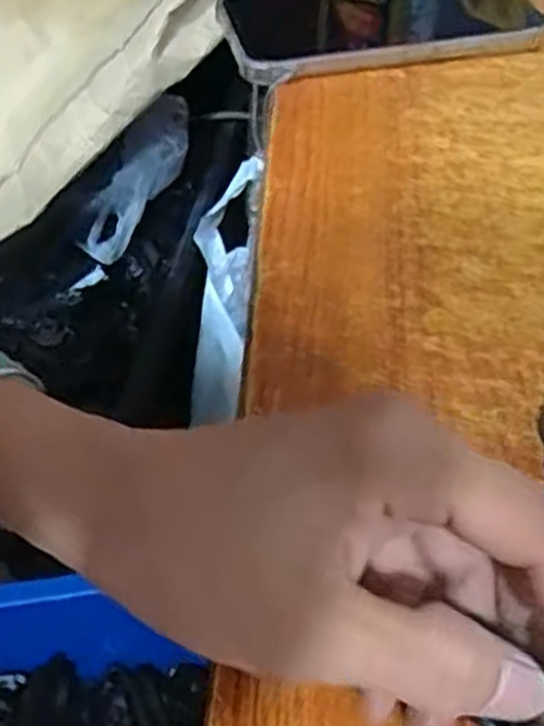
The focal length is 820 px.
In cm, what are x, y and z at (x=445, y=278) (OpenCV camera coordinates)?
(6.8, -3.3, 32.2)

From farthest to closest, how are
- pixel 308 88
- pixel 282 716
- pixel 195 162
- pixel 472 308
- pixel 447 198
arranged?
pixel 195 162, pixel 308 88, pixel 447 198, pixel 472 308, pixel 282 716

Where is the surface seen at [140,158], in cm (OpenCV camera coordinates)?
(-13.3, -20.6, 80.9)

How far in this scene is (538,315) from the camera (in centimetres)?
31.0

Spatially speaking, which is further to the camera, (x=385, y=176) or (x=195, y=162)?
(x=195, y=162)

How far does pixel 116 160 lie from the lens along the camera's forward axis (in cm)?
80.8

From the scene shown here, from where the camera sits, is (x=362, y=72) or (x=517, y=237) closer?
(x=517, y=237)

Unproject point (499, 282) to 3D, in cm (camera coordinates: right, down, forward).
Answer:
(8.8, -3.1, 32.1)

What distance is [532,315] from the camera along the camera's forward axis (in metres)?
0.31

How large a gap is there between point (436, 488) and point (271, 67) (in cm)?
28.7

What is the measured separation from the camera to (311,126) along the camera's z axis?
0.38 metres

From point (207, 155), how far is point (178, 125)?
0.192 feet

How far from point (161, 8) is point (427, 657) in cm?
61.7

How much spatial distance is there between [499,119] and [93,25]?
18.53 inches

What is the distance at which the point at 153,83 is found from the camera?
669mm

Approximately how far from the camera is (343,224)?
339mm

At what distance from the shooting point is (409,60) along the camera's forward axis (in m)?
0.42

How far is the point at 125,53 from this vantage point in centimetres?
67.6

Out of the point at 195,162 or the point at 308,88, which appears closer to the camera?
the point at 308,88

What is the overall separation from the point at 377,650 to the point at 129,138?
731mm

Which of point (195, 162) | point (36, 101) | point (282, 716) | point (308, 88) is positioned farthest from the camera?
point (195, 162)

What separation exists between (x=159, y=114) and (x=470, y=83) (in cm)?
49.0

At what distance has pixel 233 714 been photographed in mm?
215
